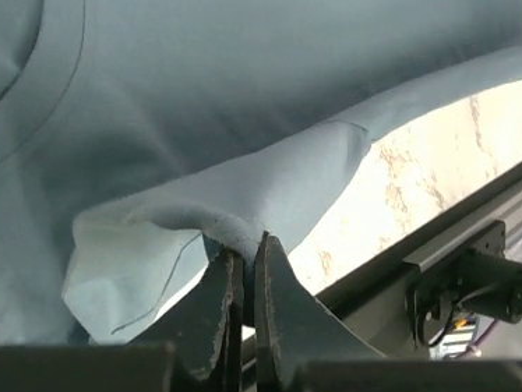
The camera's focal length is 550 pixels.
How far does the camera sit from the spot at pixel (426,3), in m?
0.474

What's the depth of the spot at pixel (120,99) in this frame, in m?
0.286

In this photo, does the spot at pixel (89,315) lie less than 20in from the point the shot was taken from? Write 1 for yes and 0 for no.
1

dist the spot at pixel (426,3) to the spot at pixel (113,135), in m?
0.322

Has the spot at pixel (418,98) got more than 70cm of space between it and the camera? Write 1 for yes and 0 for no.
0

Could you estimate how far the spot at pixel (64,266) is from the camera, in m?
0.280

